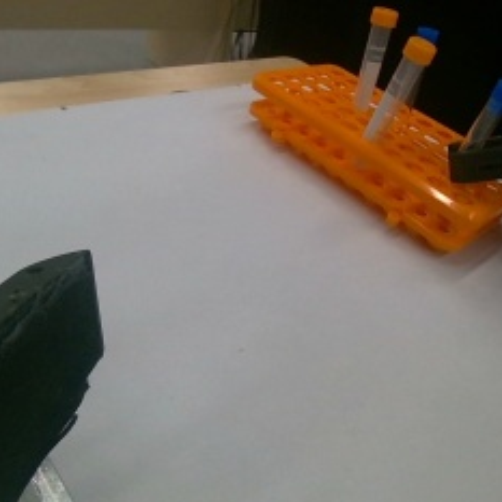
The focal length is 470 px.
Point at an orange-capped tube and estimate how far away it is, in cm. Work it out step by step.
Location: (419, 48)
Opposite edges: (376, 138), (425, 40)
Size in pixels = √((425 - 376)² + (138 - 40)²) = 110 px
Actual size ≈ 7.8 cm
Distance from the camera = focal length · actual size / size in pixels = 470 · 7.8 / 110 = 33.3 cm
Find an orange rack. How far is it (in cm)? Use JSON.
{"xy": [393, 169], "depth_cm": 36.1}
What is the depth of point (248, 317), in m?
0.276
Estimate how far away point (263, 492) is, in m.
0.202
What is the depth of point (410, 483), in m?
0.222
